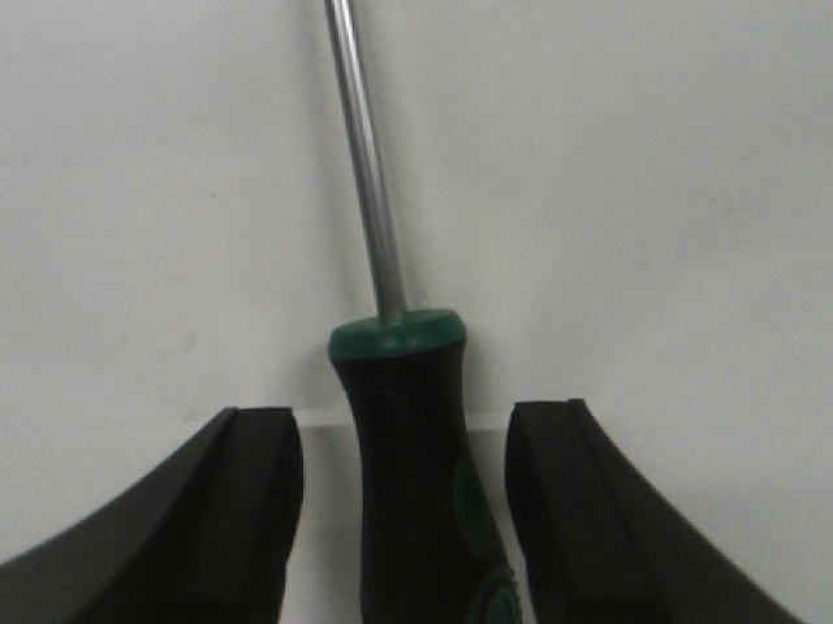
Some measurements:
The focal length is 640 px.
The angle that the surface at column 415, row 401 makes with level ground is 11 degrees.
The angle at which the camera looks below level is 83 degrees.
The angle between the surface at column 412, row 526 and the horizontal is 27 degrees.
